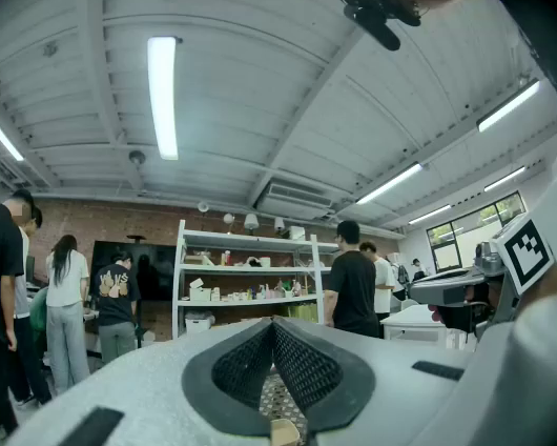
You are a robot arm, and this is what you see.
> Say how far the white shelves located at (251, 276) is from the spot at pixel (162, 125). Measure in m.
Close to 2.258 m.
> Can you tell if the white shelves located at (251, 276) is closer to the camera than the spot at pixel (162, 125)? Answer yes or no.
No.
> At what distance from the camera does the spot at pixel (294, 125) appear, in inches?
60.3 in from the camera.
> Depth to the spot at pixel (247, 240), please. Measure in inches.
The depth is 81.3 in.
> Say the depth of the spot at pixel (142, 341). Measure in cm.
Around 135.1 cm.
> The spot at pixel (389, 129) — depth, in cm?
Around 165.9 cm.
